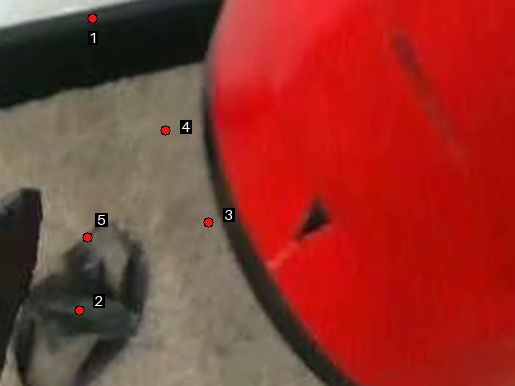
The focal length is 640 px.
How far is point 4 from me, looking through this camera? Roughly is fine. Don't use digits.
Forty-six centimetres
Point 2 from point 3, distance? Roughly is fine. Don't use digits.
Ten centimetres
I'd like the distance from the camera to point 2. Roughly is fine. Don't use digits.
Thirty-nine centimetres
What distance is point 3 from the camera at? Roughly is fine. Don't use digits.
Forty-four centimetres
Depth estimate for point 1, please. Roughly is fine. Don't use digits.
Forty-four centimetres
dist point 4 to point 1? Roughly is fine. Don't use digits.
Eight centimetres
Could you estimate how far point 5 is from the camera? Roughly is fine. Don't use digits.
Forty-one centimetres
